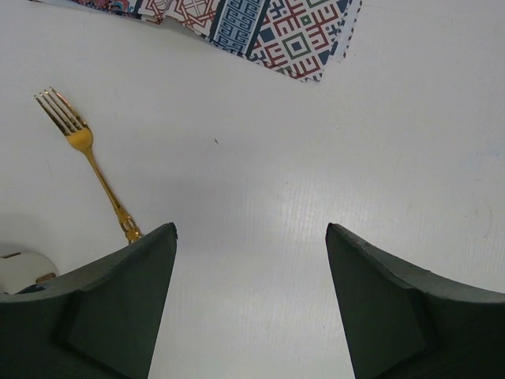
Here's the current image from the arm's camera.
<question>Report the distance the gold fork located at (89, 155) lies ahead of the fingertips along the gripper's heading. Give it in mm.</question>
<answer>162 millimetres</answer>
<question>How far is it, along the gripper's heading, from the fingertips to the pale round obj located at (20, 272)? Give it in mm.</question>
<answer>46 millimetres</answer>
<question>In the left-right direction, how far is the pale round obj located at (20, 272) from the fingers? Give it in mm.</question>
<answer>left: 223 millimetres</answer>
<question>How far left/right must the TCP travel to sit in line with the gold fork located at (89, 155)? Give it in mm.</question>
<answer>left: 177 millimetres</answer>
